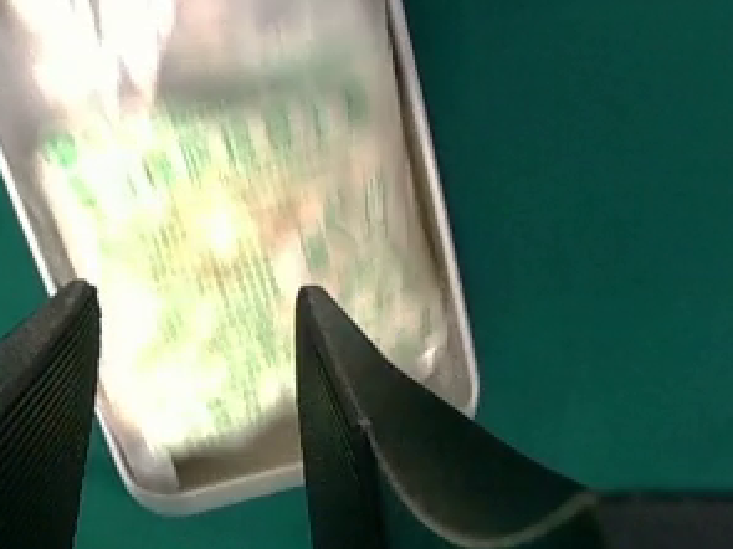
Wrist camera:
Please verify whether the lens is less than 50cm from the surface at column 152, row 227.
Yes
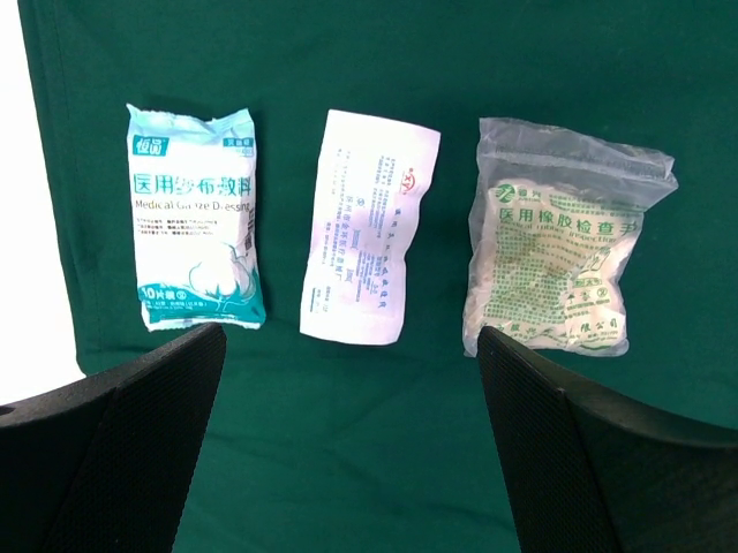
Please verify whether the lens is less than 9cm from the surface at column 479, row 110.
No
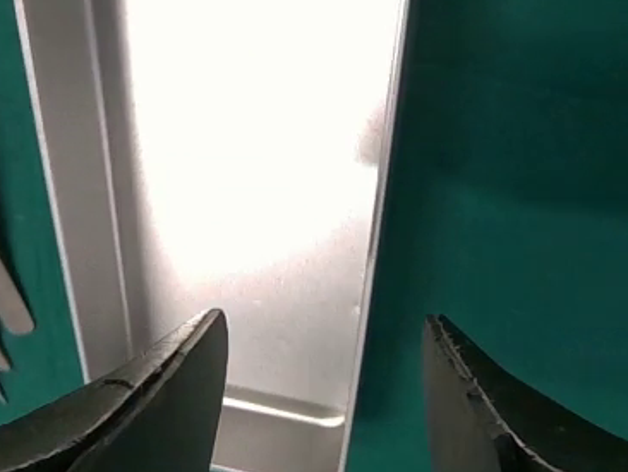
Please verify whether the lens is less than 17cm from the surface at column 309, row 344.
No
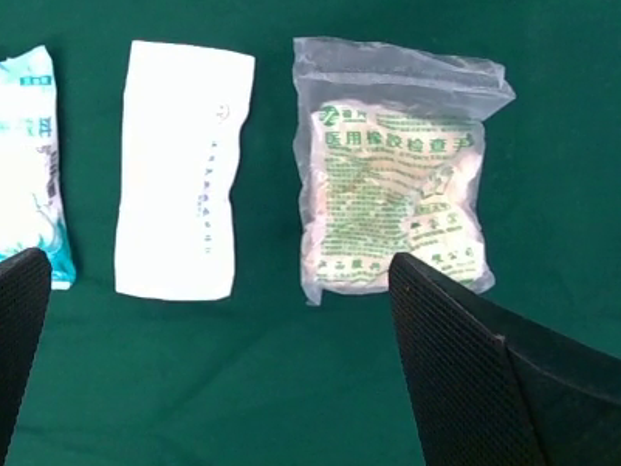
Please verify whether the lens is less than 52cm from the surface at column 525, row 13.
Yes
